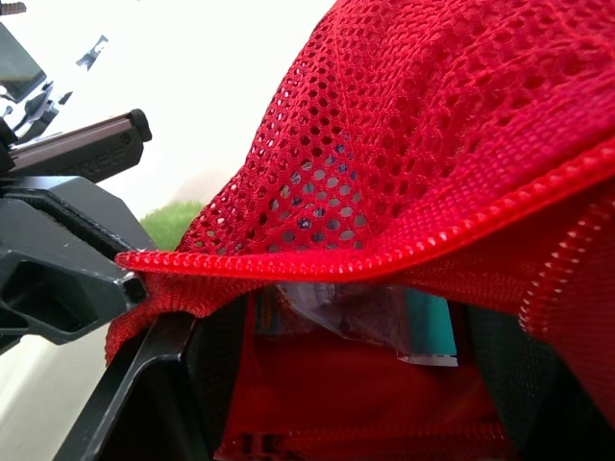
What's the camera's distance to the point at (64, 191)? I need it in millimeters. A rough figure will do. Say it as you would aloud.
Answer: Seventy-seven millimetres.
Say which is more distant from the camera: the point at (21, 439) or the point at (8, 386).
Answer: The point at (8, 386).
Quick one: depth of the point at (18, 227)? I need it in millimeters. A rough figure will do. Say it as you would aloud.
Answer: Seventy-one millimetres.
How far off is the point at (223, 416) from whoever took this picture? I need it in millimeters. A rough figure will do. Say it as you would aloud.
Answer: Sixty-eight millimetres.
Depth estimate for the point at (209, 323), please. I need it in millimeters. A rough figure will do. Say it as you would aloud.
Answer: Sixty-three millimetres.
